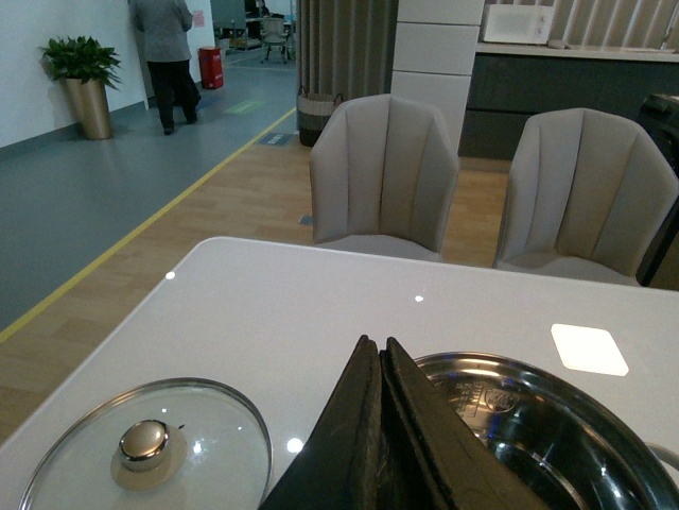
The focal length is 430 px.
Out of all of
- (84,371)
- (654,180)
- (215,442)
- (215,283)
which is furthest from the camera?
(654,180)

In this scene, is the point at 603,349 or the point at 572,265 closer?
the point at 603,349

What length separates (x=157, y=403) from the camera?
0.515 meters

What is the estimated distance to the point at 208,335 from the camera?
63.1 centimetres

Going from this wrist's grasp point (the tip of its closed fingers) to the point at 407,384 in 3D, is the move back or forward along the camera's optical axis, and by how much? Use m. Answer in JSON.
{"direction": "back", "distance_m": 0.020}

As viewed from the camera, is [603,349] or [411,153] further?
[411,153]

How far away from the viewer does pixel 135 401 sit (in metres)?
0.518

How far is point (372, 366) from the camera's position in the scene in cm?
8.8

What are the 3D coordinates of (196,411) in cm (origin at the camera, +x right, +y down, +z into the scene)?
(-17.1, 18.1, 50.8)

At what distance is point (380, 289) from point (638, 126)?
1042mm

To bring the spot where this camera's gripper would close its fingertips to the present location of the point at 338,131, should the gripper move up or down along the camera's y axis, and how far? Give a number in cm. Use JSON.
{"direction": "up", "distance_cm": 43.8}

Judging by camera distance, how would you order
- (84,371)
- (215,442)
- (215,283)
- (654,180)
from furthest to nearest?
(654,180) → (215,283) → (84,371) → (215,442)

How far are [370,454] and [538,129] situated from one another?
1397mm

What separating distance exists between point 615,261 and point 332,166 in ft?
3.129

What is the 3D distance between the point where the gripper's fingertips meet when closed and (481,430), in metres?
0.347

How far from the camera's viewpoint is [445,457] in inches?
2.53

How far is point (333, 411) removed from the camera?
0.074 metres

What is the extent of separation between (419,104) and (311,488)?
4.630ft

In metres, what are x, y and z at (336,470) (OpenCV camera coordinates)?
(0.000, 0.030, 0.061)

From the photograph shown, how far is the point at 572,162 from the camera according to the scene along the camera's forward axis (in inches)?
50.50

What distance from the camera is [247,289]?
2.410ft

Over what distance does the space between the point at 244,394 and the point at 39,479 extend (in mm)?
221

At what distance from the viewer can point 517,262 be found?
136.4 cm

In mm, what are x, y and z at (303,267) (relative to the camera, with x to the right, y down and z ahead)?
(-65, 11, 796)

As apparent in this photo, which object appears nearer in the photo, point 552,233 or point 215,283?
point 215,283

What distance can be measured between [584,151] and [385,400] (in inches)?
56.64

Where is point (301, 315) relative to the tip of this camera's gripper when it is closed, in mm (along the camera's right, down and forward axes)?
(-67, 64, 576)
